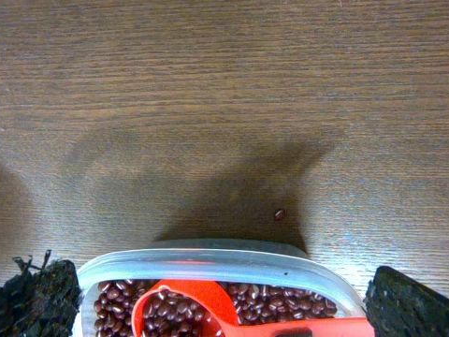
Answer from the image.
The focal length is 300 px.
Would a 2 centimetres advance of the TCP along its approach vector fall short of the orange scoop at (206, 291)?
yes
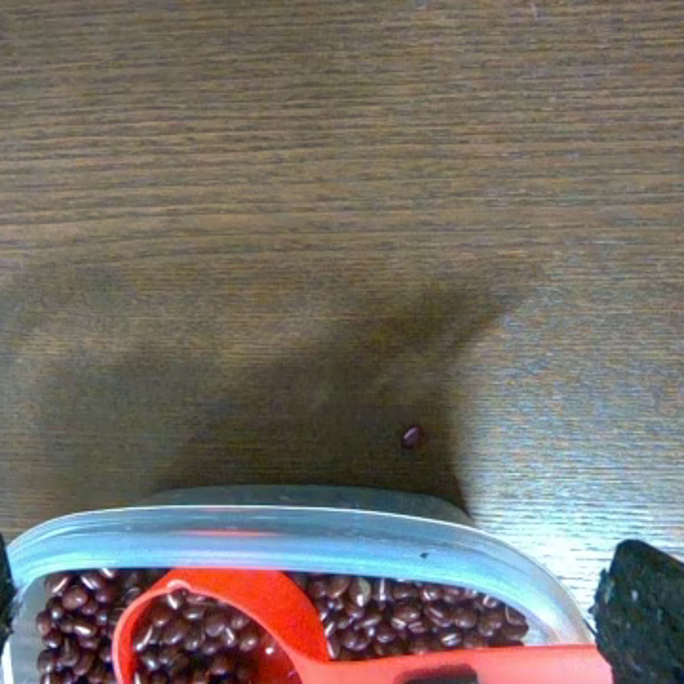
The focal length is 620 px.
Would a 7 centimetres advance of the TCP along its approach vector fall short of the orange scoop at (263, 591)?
no
